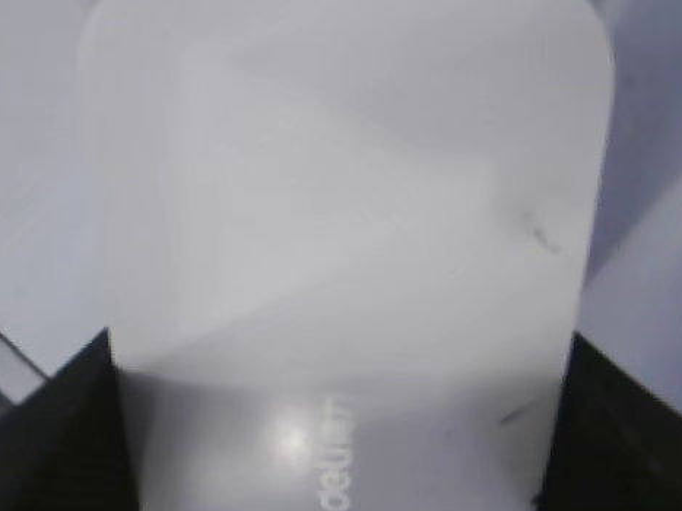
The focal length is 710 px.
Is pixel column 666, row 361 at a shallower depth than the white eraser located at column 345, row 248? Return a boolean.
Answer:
False
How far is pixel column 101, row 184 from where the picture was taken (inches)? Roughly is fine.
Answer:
3
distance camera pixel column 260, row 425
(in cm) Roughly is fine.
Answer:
10
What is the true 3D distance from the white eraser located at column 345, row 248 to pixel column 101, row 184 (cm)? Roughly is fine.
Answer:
3
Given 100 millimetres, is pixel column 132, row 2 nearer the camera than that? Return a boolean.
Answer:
True
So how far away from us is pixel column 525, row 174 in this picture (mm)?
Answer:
85
